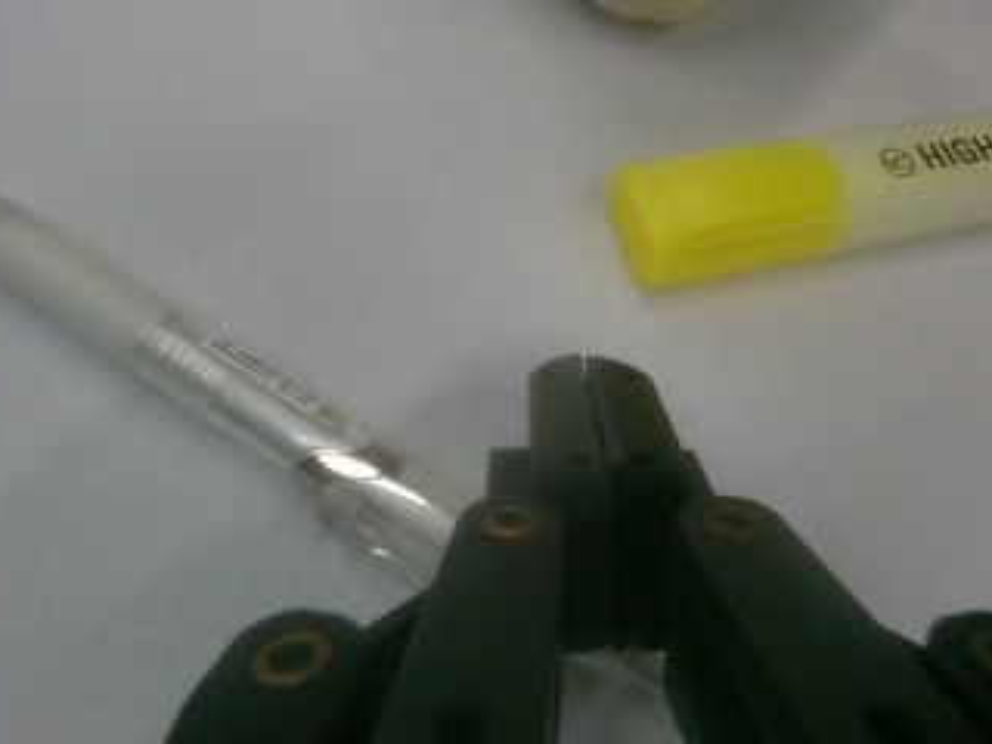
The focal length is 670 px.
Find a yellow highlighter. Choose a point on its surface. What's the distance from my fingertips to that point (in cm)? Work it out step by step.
Where the fingertips would meet: at (579, 410), depth: about 11.2 cm
Yellow highlighter: at (767, 206), depth: about 12.2 cm
Ahead = object depth - fingertip depth = 12.2 - 11.2 = 1.0 cm
Right of the fingertips: about 3.5 cm
Down from the fingertips: about -3.7 cm
Total distance = sqrt(ahead^2 + right^2 + down^2) = sqrt(1.0^2 + 3.5^2 + (-3.7)^2) = 5.2 cm
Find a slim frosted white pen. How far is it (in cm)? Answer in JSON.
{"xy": [389, 506], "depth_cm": 9.3}
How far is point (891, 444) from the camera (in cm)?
12.1
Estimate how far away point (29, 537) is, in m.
0.094
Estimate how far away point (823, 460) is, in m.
0.118
